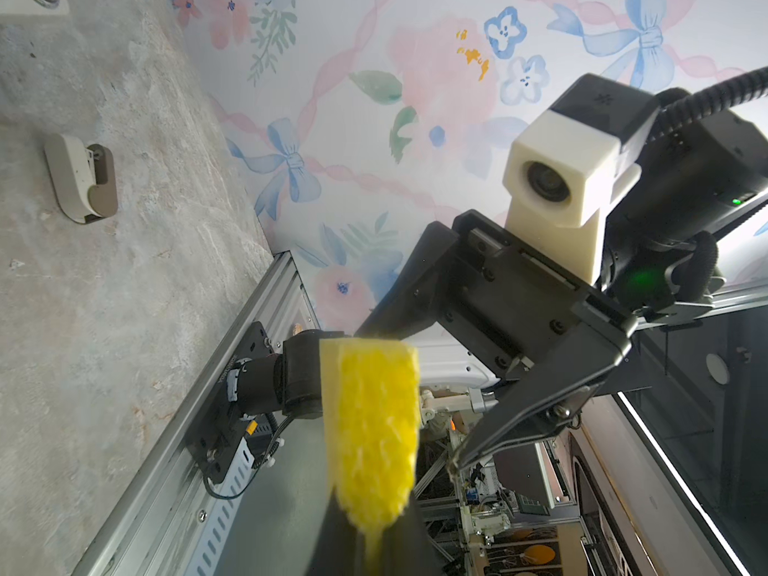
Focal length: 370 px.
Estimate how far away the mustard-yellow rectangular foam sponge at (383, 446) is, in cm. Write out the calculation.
Real size ≈ 1.8 cm
Edge pixels: (326, 449), (417, 445)
Apparent size = √((417 - 326)² + (449 - 445)²) = 91 px
Distance from the camera = focal length · real size / apparent size = 370 · 1.8 / 91 = 7.3 cm
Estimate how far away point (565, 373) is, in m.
0.159
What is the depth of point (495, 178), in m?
0.646
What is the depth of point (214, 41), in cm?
60.5
